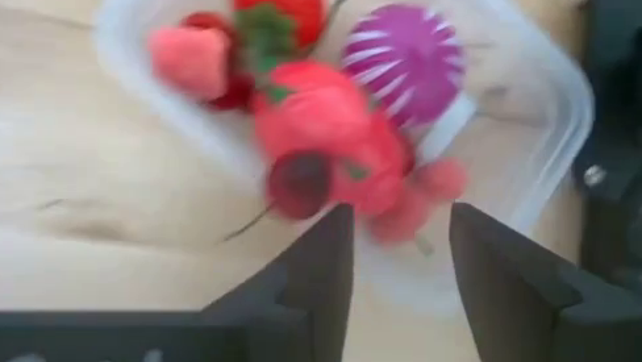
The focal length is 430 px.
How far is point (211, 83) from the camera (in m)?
0.156
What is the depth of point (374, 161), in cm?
15.8
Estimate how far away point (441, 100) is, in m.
0.185
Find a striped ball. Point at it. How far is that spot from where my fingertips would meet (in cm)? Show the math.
Where the fingertips would meet: pixel (408, 216), depth ~ 10.9 cm
Striped ball: pixel (404, 54), depth ~ 17.4 cm
Forward = object depth - fingertip depth = 17.4 - 10.9 = 6.5 cm
Right of the fingertips ~ 0.5 cm
Down from the fingertips ~ -5.5 cm
Distance = sqrt(forward**2 + right**2 + down**2) = sqrt(6.5**2 + 0.5**2 + (-5.5)**2) = 8.5 cm
